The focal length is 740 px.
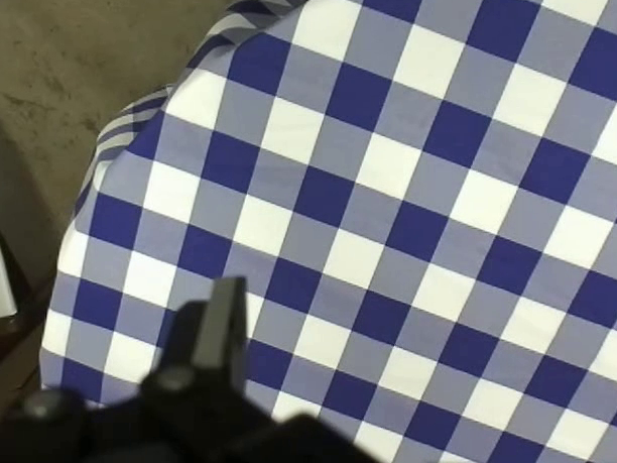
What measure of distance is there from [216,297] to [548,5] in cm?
46.2

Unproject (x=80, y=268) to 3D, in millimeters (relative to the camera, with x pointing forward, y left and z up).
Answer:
(659, 204, -33)

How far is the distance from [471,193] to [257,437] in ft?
1.689

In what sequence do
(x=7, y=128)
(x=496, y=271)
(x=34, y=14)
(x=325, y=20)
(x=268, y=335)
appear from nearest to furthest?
(x=325, y=20)
(x=496, y=271)
(x=268, y=335)
(x=34, y=14)
(x=7, y=128)

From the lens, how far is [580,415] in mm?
663

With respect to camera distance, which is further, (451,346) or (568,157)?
(451,346)

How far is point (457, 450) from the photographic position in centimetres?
69.4

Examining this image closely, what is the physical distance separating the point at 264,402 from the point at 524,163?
32.2 centimetres

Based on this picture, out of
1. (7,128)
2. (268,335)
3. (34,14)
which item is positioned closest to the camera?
(268,335)

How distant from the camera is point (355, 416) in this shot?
691 millimetres

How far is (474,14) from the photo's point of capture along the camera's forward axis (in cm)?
53.4

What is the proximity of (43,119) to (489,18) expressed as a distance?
3.360 ft

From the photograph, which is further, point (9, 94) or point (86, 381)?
point (9, 94)

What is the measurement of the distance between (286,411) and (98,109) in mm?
825

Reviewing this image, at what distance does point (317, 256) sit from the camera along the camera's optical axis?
627mm

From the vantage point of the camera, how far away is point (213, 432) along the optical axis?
4.05 inches

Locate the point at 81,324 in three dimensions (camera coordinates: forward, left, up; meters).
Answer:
(0.682, 0.210, -0.086)

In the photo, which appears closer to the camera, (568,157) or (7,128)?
(568,157)

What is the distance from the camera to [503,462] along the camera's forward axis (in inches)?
27.35

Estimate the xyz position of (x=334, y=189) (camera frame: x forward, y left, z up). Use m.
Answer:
(0.600, -0.021, 0.034)

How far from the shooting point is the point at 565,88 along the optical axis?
0.548m

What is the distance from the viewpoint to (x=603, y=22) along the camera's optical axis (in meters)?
0.527
